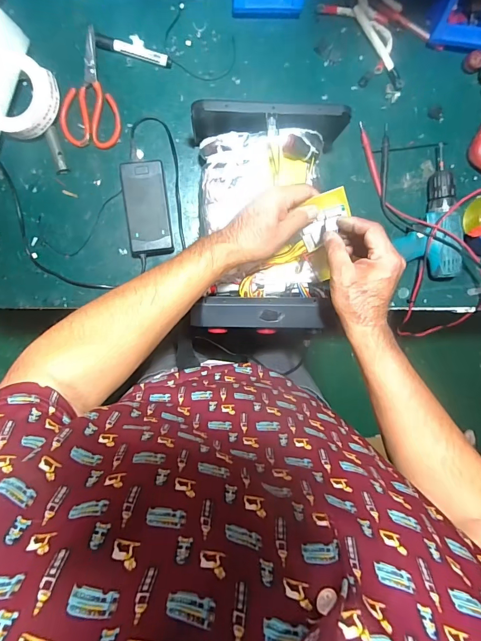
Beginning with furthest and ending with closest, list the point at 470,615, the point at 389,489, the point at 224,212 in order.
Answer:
the point at 224,212 → the point at 389,489 → the point at 470,615

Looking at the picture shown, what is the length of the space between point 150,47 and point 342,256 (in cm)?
49.8

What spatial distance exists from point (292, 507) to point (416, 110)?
0.711 metres

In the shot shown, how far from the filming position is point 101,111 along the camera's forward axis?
1.970ft

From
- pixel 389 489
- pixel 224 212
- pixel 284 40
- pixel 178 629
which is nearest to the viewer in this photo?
pixel 178 629

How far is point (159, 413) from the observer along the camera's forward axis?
327 millimetres

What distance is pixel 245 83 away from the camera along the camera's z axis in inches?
24.57

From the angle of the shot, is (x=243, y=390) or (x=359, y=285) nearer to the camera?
(x=243, y=390)

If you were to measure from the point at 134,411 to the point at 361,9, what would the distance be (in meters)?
0.721

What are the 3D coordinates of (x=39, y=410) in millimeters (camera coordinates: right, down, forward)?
(-149, 65, 270)

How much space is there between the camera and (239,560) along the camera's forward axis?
18.6cm

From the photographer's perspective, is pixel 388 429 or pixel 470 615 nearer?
pixel 470 615

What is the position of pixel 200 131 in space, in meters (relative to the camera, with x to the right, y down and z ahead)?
(-0.070, -0.319, 0.599)

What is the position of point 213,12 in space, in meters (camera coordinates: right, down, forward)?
(-0.047, -0.520, 0.592)

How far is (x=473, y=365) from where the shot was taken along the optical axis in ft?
5.092

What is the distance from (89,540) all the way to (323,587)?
0.376 ft

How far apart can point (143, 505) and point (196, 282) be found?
236 millimetres

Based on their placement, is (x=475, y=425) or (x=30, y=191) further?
(x=475, y=425)

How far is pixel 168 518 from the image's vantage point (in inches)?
7.83

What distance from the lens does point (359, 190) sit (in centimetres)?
67.4

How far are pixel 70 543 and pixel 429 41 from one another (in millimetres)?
836

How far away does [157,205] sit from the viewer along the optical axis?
601 millimetres

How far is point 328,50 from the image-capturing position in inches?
24.33
